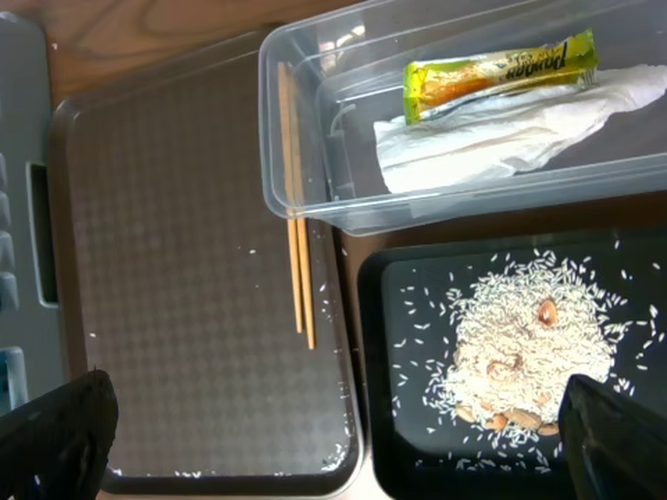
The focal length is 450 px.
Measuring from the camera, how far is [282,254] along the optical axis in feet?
1.303

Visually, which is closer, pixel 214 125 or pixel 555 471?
pixel 555 471

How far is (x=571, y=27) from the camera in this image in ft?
1.040

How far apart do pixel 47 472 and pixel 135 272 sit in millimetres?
396

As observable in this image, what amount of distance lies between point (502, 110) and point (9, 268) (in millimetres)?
453

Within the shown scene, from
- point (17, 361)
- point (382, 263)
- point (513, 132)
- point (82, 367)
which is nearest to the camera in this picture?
point (513, 132)

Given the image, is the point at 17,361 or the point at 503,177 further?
the point at 17,361

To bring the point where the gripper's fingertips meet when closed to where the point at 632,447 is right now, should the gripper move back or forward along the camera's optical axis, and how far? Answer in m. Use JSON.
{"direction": "back", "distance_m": 0.022}

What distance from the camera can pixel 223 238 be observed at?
1.365ft

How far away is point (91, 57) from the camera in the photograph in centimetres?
47.6

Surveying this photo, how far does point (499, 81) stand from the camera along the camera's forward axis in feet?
1.049

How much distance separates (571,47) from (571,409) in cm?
29.9

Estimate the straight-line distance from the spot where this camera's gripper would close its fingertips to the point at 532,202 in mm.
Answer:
274

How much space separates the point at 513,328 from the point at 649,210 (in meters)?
0.126

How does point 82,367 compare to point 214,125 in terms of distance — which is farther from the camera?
point 82,367

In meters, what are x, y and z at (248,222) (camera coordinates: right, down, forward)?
(-0.077, -0.025, 0.409)

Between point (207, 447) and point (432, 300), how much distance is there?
248 millimetres

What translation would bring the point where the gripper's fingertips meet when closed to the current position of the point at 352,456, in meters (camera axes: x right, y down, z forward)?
(0.016, 0.135, 0.276)

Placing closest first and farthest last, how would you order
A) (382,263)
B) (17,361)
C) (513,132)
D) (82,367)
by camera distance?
(513,132)
(382,263)
(17,361)
(82,367)

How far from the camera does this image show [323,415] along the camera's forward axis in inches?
15.00

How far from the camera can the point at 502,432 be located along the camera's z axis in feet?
1.110

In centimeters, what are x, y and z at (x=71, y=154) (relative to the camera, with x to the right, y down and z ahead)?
(-27.7, -10.1, 47.3)

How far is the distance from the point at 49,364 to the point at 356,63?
0.405m

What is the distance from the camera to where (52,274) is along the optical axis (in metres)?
0.460

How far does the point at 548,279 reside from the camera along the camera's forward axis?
332 mm

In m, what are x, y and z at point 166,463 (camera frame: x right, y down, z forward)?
(-0.160, 0.203, 0.428)

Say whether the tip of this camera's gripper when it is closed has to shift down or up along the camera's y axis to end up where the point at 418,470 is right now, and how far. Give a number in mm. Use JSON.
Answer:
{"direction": "down", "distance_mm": 140}
